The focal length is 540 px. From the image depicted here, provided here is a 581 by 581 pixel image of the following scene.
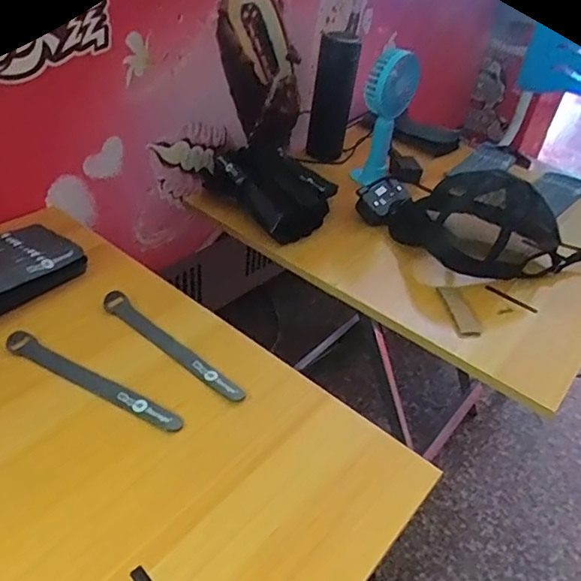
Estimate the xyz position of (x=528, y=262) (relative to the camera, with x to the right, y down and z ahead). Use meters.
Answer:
(0.381, -0.045, 0.868)

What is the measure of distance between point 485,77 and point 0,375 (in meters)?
1.345

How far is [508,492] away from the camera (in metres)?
1.134

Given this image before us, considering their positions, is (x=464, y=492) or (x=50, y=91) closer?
(x=50, y=91)

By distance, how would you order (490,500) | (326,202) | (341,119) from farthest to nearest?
(490,500) > (341,119) > (326,202)

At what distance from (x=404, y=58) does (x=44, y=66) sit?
0.478 m

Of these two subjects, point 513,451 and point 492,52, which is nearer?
point 513,451

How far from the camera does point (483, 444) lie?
1219 mm

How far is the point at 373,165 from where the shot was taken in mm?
941

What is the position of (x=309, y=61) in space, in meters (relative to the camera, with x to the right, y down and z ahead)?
(0.034, -0.409, 0.966)

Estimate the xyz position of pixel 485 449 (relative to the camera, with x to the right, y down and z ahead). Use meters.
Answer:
(0.435, 0.355, 1.210)

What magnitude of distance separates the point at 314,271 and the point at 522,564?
0.675 meters

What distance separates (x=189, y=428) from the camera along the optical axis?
48.4 centimetres

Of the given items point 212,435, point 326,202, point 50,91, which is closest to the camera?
point 212,435

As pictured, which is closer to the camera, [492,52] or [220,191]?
[220,191]

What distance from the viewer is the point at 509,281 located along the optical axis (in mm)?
754

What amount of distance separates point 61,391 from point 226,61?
0.571m

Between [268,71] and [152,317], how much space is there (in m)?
0.520

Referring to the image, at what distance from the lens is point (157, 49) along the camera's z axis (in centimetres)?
72.9

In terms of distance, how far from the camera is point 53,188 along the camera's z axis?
738 millimetres

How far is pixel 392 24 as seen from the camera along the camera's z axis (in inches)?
42.29

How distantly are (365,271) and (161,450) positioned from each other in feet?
1.842

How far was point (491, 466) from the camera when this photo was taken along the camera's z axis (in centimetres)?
117.6
